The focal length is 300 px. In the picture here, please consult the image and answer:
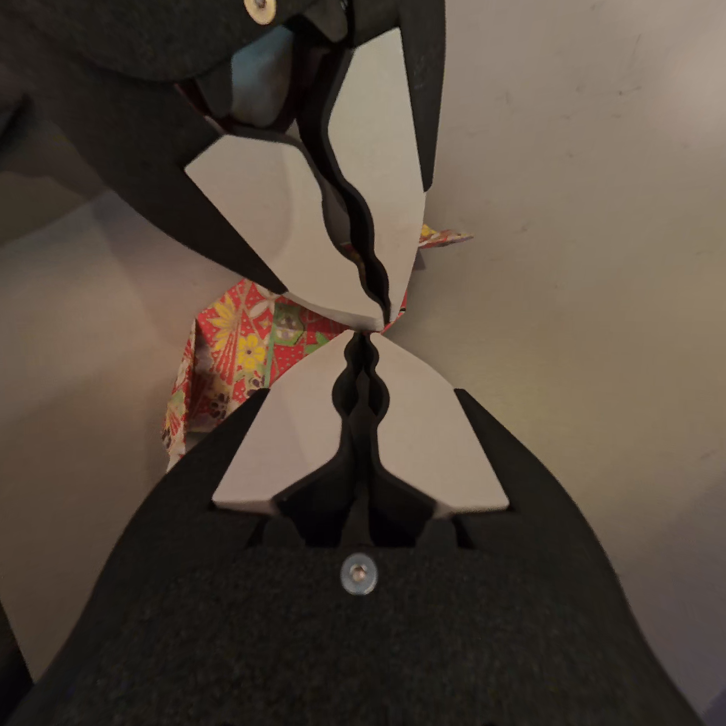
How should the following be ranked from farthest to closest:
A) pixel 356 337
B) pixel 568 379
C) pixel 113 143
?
pixel 568 379
pixel 356 337
pixel 113 143

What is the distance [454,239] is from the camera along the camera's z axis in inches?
5.31

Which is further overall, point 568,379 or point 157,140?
point 568,379

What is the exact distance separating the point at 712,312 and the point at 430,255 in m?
0.14

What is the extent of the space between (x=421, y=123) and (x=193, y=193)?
0.07 metres

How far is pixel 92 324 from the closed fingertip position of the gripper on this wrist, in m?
0.13

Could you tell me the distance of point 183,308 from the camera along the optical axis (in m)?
0.15

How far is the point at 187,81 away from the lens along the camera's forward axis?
0.215 feet

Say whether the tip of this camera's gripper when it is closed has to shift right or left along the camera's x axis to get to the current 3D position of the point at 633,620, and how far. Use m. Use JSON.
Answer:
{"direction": "right", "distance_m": 0.043}

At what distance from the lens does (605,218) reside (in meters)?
0.16

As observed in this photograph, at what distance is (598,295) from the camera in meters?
0.15

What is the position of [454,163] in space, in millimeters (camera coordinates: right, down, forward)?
(48, -105, 160)

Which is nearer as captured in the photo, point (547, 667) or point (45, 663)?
point (547, 667)

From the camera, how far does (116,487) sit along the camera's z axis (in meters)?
0.13

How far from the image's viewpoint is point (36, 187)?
0.505ft

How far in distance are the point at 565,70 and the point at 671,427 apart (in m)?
0.20

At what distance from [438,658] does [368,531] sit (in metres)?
0.10

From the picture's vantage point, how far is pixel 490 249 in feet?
0.50

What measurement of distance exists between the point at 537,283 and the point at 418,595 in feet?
0.49

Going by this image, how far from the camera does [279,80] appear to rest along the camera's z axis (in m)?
0.09

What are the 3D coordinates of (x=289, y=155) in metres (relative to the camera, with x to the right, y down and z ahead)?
(-0.019, -0.053, 0.077)

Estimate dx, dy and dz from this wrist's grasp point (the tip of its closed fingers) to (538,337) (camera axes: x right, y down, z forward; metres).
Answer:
(0.086, -0.002, 0.005)

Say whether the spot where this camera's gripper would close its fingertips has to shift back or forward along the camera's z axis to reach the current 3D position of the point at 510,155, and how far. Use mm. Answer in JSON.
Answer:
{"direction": "forward", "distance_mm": 18}

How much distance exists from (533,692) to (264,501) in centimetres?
5.0

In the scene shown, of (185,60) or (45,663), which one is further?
(45,663)

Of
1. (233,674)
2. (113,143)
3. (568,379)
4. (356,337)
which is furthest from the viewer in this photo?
(568,379)

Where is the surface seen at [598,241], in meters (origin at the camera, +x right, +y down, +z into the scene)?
(0.120, -0.062, 0.155)
